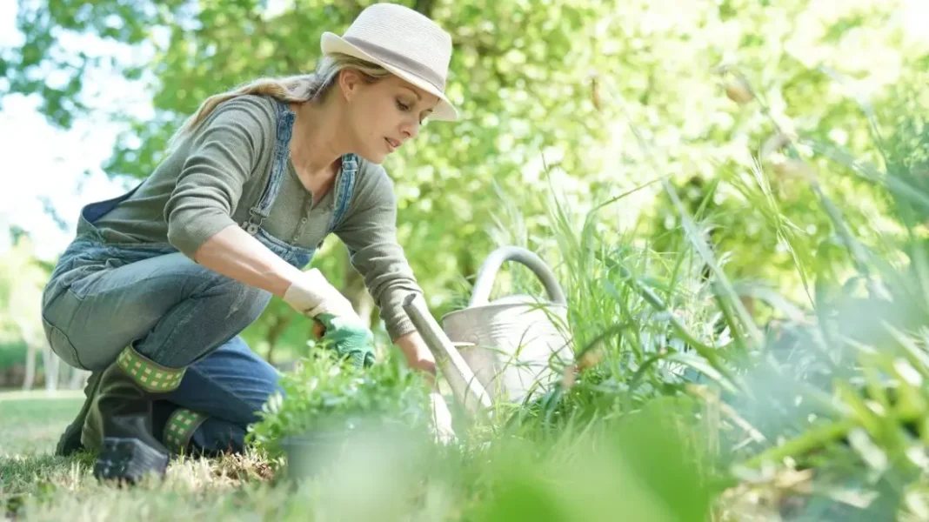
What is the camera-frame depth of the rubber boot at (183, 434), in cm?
243.4
